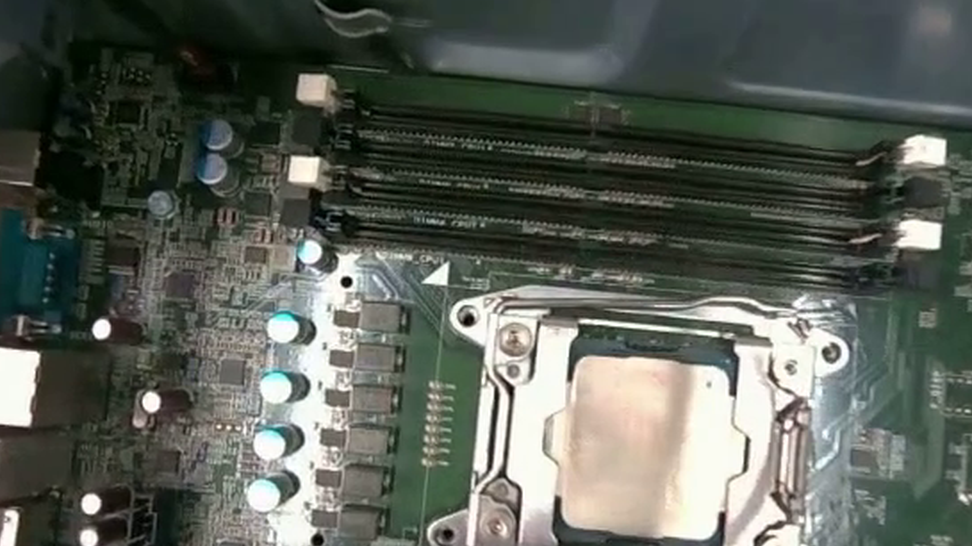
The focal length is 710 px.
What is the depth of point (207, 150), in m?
0.178
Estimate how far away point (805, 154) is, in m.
0.183
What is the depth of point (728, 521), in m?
0.173
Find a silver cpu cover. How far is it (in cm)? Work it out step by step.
Location: (635, 445)
Opposite edges: (479, 430), (810, 455)
Apparent size = sqrt((810 - 479)**2 + (455 - 430)**2) = 332 px
True size ~ 8.3 cm
Distance = focal length * true size / apparent size = 710 * 8.3 / 332 = 17.8 cm
